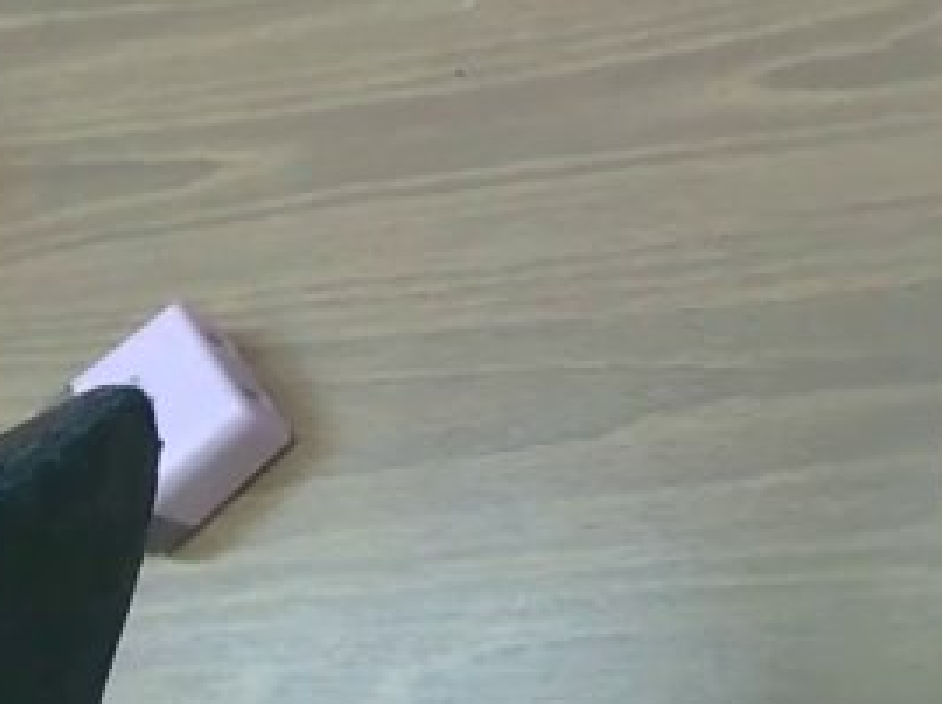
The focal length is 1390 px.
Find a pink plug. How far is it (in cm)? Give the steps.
Pixel: (222, 429)
Opposite edges: (116, 350), (230, 496)
Size in pixels = √((230 - 116)² + (496 - 350)²) = 185 px
Actual size ≈ 4.3 cm
Distance = focal length × actual size / size in pixels = 1390 × 4.3 / 185 = 32.3 cm
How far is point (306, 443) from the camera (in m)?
0.329
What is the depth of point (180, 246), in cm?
36.0
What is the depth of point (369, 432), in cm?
32.5
